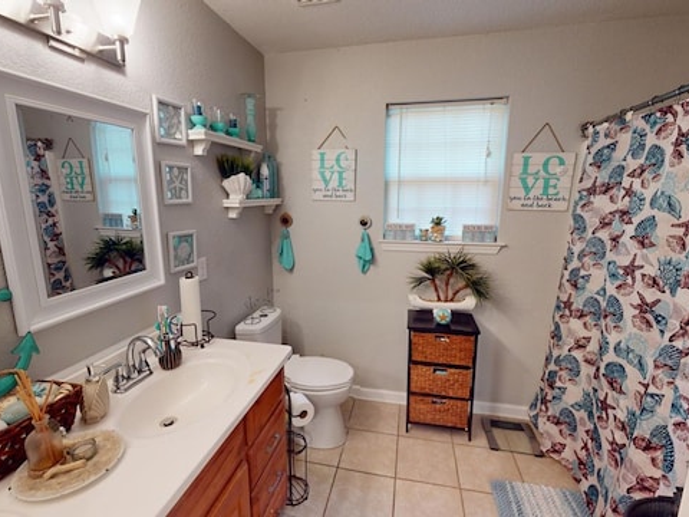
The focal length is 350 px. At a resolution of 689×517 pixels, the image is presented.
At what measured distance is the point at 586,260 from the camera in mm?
1853

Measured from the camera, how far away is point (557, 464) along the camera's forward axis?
2020 mm

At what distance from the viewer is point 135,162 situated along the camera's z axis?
1.32 meters

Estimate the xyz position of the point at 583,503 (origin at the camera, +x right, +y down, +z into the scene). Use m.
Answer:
(1.19, 1.22, 1.76)

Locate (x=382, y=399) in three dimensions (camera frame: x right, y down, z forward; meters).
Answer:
(0.28, 1.05, 2.59)

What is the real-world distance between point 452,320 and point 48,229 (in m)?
2.03

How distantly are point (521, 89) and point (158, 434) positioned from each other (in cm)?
242

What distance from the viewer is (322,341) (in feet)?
8.59

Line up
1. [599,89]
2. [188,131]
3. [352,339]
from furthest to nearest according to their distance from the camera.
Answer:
[352,339] → [599,89] → [188,131]

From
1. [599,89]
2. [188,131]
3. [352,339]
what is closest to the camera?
[188,131]

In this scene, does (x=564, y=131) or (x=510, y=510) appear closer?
(x=510, y=510)

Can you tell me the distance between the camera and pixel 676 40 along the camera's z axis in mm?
1861

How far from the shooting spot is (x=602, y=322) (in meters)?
1.69

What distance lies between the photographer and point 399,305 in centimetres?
245

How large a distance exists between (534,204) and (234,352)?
75.3 inches

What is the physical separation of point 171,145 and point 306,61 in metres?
1.22

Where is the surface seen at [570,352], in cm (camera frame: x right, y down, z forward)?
(125, 52, 196)

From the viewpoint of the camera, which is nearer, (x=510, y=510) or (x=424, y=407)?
(x=510, y=510)

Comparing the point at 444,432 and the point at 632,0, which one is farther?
the point at 444,432

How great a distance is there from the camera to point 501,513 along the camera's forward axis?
170 centimetres

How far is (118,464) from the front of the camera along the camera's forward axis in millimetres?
830

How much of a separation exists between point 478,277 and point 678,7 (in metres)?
1.66

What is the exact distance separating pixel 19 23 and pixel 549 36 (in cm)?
237
